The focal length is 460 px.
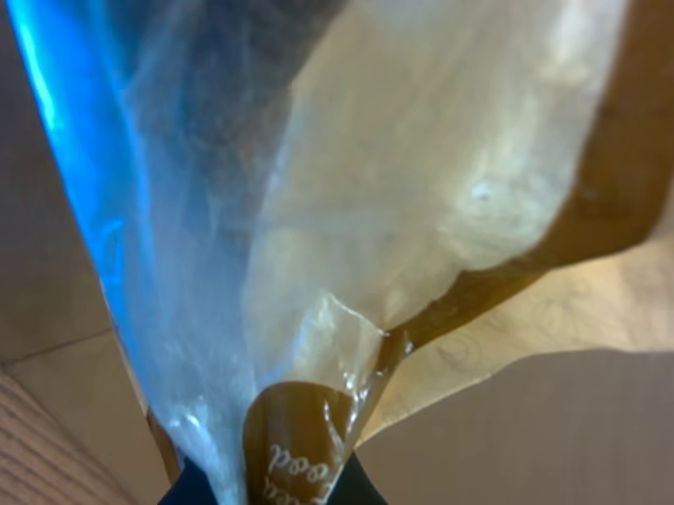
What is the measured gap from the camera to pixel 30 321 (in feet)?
0.730

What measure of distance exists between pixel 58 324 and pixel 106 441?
0.094 m

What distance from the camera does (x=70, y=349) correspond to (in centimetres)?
23.5

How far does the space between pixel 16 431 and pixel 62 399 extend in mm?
37

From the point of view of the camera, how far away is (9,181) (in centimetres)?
18.2

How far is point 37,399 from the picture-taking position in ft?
0.749

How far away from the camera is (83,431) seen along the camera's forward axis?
256mm

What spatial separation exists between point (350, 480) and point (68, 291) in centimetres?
20.6

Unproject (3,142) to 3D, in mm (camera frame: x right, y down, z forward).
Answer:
(-138, -46, 173)

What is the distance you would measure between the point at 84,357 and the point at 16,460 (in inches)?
2.27

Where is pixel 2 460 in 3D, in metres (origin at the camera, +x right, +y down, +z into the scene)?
(-0.158, 0.099, 0.198)

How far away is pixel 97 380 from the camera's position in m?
0.252

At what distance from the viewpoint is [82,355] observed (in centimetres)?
23.8

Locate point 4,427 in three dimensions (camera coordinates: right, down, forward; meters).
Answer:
(-0.162, 0.085, 0.205)

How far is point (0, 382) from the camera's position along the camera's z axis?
210 millimetres

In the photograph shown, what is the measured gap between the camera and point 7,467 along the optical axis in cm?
20.0
